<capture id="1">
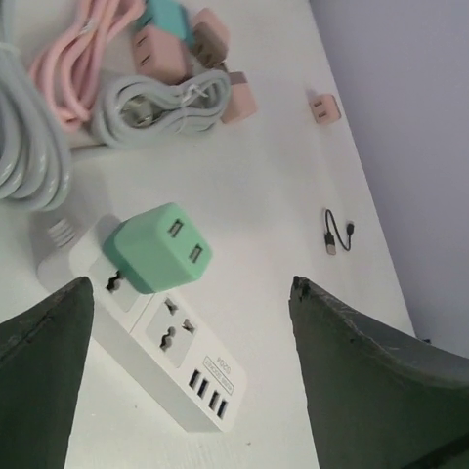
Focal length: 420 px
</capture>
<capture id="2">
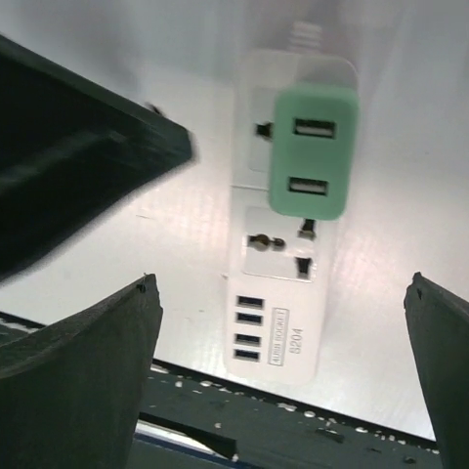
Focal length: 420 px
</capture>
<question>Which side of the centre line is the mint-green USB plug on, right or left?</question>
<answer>Right</answer>
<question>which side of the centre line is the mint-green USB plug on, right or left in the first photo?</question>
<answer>Left</answer>
